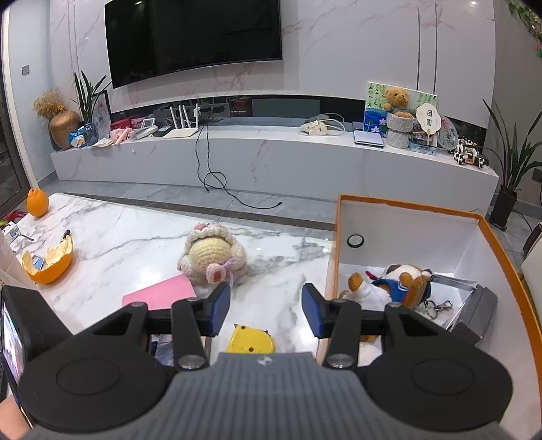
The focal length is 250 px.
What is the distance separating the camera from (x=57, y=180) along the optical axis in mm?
1888

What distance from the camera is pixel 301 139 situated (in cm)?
115.5

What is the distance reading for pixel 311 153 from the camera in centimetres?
115.1

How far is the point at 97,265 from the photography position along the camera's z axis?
378 millimetres

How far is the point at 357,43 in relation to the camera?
963mm

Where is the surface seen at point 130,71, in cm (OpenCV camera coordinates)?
(-88.5, -102.4, 124.0)

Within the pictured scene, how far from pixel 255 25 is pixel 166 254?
119.2 cm

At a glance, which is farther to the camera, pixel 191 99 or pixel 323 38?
pixel 191 99

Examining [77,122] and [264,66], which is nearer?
[264,66]

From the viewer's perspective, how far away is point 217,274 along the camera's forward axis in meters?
0.30

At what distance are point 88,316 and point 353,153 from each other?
3.744ft

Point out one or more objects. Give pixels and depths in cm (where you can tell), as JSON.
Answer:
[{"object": "key clip", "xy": [436, 308], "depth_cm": 27.3}, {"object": "orange box", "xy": [406, 206], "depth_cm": 28.0}, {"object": "orange peel", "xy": [50, 264], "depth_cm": 32.4}, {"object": "grey case", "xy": [473, 304], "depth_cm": 19.4}, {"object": "tape measure", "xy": [253, 340], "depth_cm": 25.4}, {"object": "whole orange", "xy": [38, 202]}]

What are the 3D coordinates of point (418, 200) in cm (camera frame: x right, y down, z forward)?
(76.6, -14.0, 111.4)

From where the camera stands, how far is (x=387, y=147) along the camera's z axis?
1.07 metres

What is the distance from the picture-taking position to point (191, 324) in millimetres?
77

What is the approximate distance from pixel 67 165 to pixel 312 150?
208.7 cm

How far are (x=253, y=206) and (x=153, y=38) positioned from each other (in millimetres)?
1206

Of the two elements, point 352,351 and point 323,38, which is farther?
point 323,38
